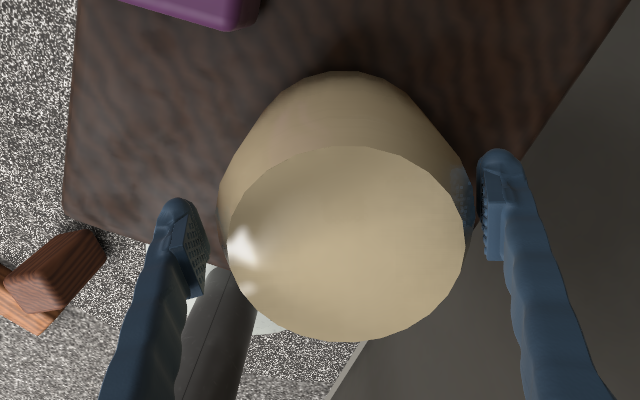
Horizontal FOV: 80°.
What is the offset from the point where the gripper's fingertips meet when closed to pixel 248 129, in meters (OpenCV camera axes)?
(-0.047, -0.042, 0.040)

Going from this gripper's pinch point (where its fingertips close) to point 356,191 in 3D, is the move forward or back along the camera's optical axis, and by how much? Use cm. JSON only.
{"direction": "back", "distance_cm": 4.4}

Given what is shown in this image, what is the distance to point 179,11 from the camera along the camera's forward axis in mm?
146

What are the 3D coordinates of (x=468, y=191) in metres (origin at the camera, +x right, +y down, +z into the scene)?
(0.057, -0.003, 0.147)

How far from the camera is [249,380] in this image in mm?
1368

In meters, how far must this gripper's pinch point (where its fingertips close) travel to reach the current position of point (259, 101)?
0.08

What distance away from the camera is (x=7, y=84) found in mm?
912

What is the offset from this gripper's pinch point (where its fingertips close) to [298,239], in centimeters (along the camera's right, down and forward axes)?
(-1.5, 1.3, -3.4)

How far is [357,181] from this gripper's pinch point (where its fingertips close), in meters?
0.05

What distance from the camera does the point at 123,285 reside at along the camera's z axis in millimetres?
1186

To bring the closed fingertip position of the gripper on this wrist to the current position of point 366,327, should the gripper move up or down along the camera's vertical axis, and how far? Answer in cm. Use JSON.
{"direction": "down", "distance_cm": 5.2}

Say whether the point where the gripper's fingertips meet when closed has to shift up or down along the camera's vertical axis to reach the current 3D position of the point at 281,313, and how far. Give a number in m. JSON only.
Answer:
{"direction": "down", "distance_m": 0.045}

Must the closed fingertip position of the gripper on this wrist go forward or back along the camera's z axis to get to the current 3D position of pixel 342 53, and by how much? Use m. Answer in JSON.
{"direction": "forward", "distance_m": 0.020}

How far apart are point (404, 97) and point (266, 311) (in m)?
0.12

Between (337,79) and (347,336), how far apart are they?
116 mm

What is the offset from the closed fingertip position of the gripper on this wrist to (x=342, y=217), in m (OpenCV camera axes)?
(0.001, 0.004, -0.039)

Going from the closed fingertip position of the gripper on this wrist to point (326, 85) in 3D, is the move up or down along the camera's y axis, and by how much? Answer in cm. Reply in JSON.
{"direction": "up", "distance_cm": 5.2}

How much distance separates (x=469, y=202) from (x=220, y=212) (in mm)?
98

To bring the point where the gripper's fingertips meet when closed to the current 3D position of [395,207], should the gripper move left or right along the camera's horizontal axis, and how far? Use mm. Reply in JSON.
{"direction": "right", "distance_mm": 20}

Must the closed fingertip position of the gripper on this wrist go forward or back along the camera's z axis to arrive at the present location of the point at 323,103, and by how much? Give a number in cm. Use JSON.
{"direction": "back", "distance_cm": 3.8}
